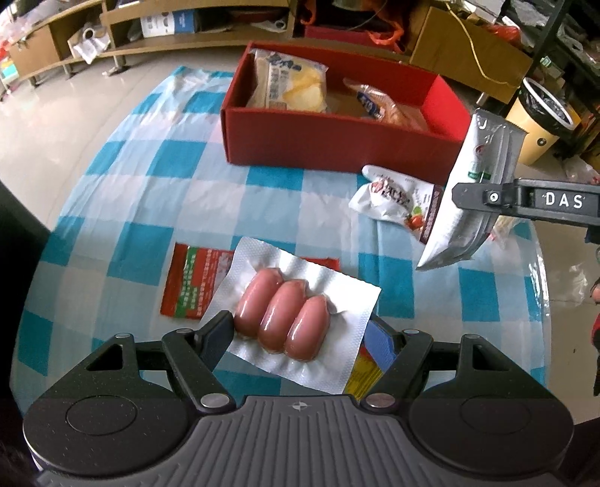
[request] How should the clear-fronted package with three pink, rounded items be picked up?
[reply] Gently, by its flat edge
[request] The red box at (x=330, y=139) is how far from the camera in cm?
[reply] The camera sees the red box at (x=330, y=139) at a depth of 24.2 cm.
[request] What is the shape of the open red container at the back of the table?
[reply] Rectangular
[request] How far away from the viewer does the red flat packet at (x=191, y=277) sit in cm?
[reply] From the lens, the red flat packet at (x=191, y=277) is about 20.9 cm away.
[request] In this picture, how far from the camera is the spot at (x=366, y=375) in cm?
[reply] The spot at (x=366, y=375) sits 18.9 cm from the camera.
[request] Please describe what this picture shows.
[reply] A black gripper is positioned over a table with a blue-and-white checked covering, on which lie several packaged items and an open red box, while another arm holds a silver packet at the right.
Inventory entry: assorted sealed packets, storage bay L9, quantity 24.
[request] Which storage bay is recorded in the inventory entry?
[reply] The recorded storage bay is L9.
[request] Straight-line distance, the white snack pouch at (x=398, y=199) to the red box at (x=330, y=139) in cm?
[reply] Between the white snack pouch at (x=398, y=199) and the red box at (x=330, y=139), the distance is 8.6 cm.
